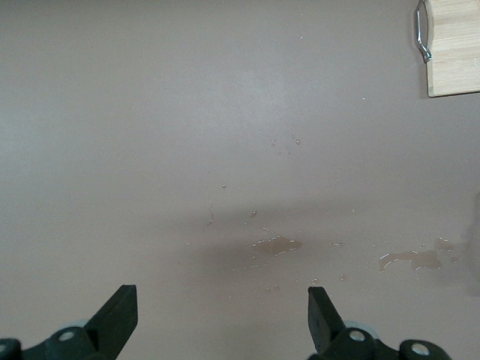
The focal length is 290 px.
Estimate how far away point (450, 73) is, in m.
0.491
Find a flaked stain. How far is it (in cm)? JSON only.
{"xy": [277, 245], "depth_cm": 55.0}
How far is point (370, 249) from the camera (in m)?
0.543
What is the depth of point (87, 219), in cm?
56.0
